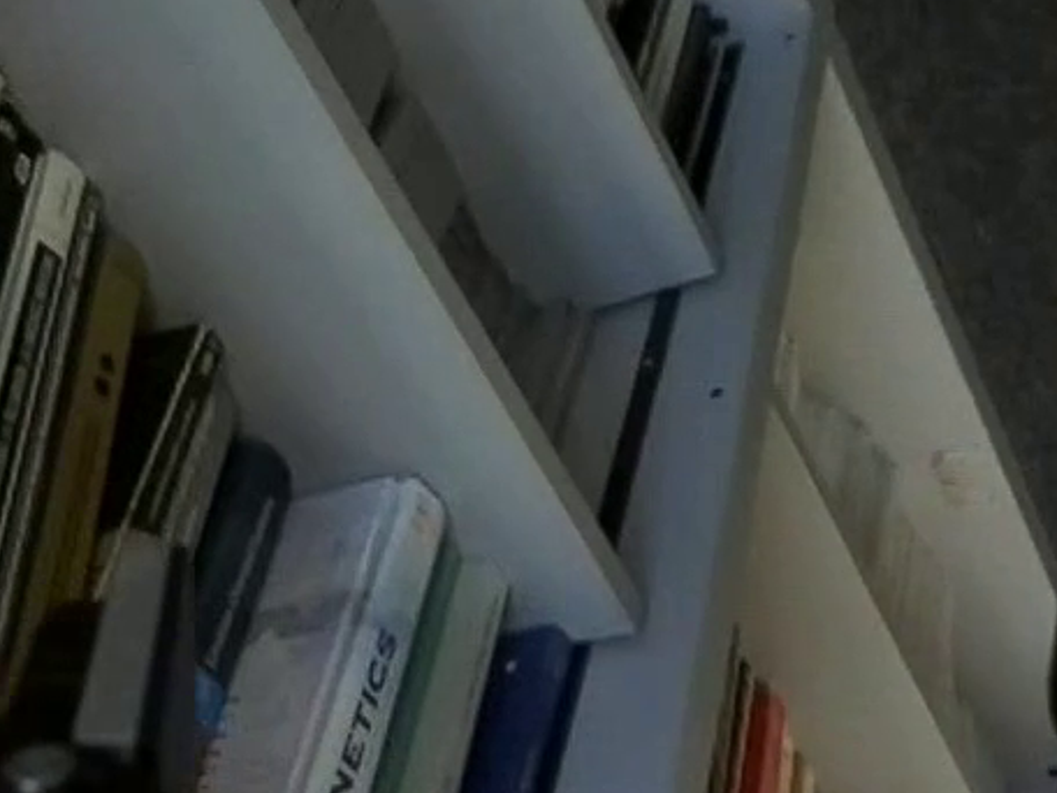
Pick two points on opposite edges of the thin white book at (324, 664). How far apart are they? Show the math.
True size: about 7.9 cm
Opposite edges: (246, 641), (397, 686)
Size in the image = sqrt((397 - 246)^2 + (686 - 641)^2) = 158 px
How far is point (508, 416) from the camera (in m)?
0.780
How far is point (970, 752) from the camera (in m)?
1.479
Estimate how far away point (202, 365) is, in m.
0.789
